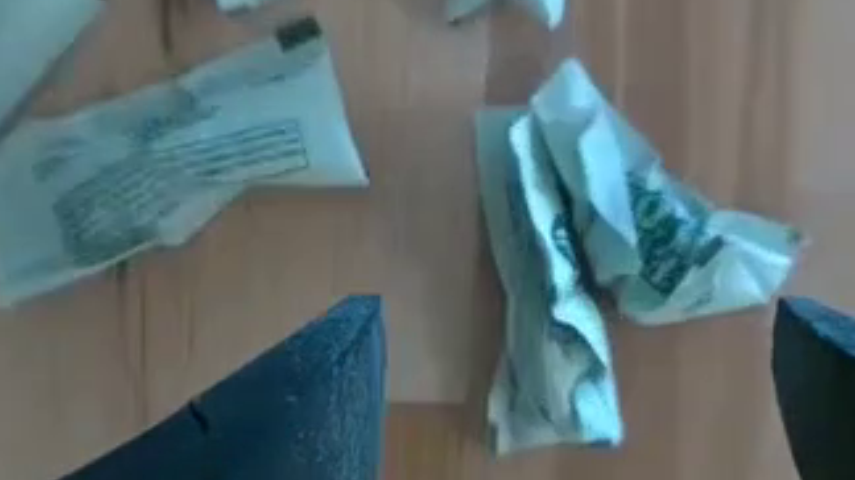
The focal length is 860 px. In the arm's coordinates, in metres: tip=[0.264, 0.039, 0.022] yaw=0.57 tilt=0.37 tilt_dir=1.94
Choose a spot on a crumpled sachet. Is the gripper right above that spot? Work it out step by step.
Crumpled sachet: pixel (552, 286)
Spot straight below the gripper: (568, 306)
Gap right in the picture ≈ -0.003 m
Gap up in the picture ≈ 0.003 m
Picture right, in the arm's axes = (cos(yaw), sin(yaw)) = (cos(0.57), sin(0.57)) = (0.842, 0.540)
Picture up, in the arm's axes = (-sin(yaw), cos(yaw)) = (-0.540, 0.842)
Move = gap right * picture right + gap up * picture up = -0.003 * (0.842, 0.540) + 0.003 * (-0.540, 0.842) = (-0.004, 0.001) m
Target = tip + move = (0.264, 0.039) + (-0.004, 0.001) = (0.260, 0.040) m
Length of the move = sqrt((-0.004)^2 + 0.001^2) = 0.004 m
Lined up (within 0.02 m)? 0.004 < 0.02, so yes
